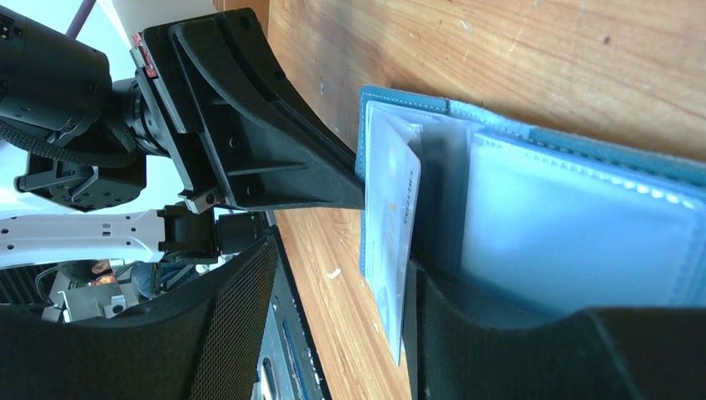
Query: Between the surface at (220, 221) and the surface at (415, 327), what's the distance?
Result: Approx. 48.6 centimeters.
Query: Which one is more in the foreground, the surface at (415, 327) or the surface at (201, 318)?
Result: The surface at (201, 318).
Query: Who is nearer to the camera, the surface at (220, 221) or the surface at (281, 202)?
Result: The surface at (281, 202).
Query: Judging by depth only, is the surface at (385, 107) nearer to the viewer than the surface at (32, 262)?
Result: Yes.
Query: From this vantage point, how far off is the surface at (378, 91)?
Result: Approx. 15.6 centimeters.
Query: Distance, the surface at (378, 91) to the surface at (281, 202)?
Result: Approx. 8.4 centimeters.
